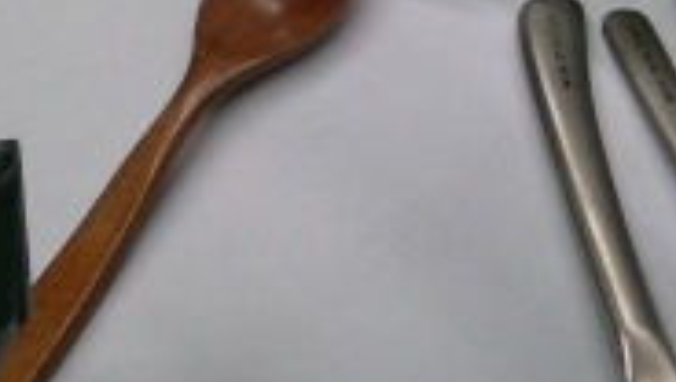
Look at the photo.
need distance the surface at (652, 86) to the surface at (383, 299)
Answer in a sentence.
The surface at (652, 86) and the surface at (383, 299) sit about 3.4 in from each other.
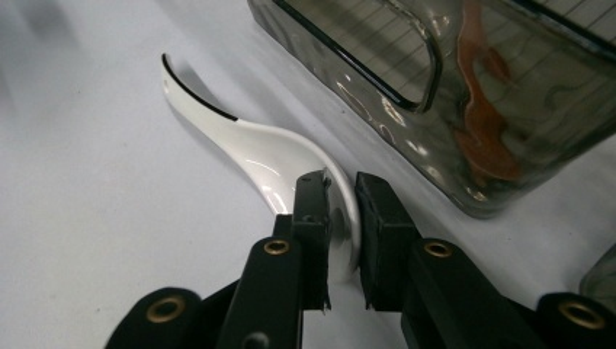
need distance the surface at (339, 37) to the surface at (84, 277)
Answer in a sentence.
The surface at (339, 37) and the surface at (84, 277) sit about 6.0 in from each other.
